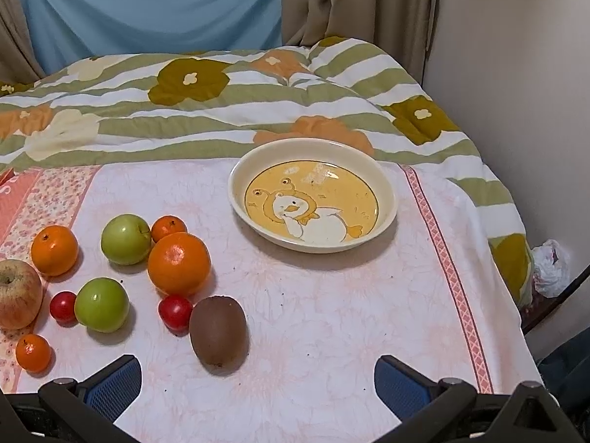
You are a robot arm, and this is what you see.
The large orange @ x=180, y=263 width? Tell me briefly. roughly 6.1 centimeters
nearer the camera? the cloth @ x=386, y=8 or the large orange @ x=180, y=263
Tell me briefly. The large orange is the nearer one.
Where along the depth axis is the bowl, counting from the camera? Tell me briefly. Depth: 43.9 centimeters.
